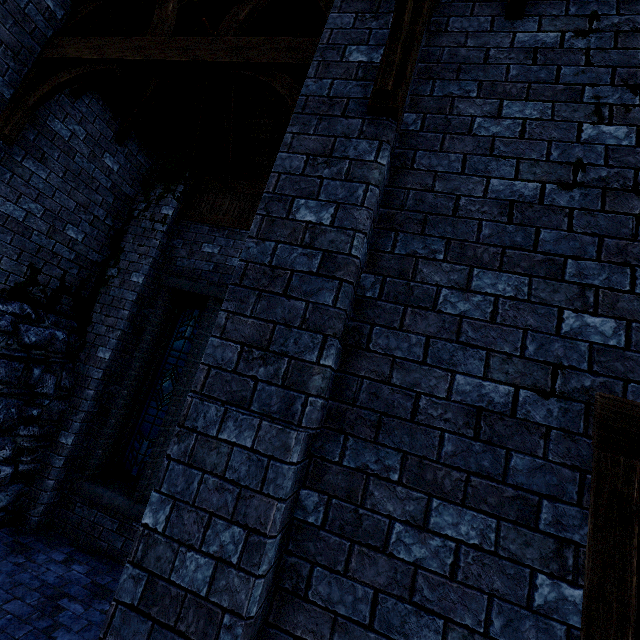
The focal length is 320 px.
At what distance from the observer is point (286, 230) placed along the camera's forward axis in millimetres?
2236

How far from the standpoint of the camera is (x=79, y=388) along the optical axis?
18.4 feet

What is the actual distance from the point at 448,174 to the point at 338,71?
4.02 feet

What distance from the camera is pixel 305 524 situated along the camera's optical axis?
1952 millimetres

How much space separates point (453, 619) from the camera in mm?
1701

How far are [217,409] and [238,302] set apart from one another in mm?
694

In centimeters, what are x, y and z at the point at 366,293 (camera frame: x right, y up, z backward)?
(34, 19, -231)

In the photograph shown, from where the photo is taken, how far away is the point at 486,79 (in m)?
2.66

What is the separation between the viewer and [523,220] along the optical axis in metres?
2.26

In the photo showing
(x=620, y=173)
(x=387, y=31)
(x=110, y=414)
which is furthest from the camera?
(x=110, y=414)

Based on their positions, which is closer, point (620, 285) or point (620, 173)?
point (620, 285)

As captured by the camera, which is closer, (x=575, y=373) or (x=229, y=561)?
(x=229, y=561)

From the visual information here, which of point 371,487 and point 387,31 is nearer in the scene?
point 371,487

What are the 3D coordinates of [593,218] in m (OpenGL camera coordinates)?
(1.86, 0.69, -2.18)

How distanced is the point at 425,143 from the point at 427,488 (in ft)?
8.29

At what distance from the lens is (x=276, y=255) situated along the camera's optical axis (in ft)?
7.20

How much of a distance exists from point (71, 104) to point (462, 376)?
23.3 feet

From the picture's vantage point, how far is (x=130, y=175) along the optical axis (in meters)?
6.57

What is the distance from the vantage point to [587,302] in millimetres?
2031

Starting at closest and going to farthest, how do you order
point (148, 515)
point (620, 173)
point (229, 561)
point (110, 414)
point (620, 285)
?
point (229, 561) → point (148, 515) → point (620, 285) → point (620, 173) → point (110, 414)

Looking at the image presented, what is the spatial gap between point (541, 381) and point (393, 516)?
3.96 ft

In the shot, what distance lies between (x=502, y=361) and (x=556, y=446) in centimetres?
54

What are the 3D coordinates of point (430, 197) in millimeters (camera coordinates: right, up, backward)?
(842, 933, -2438)
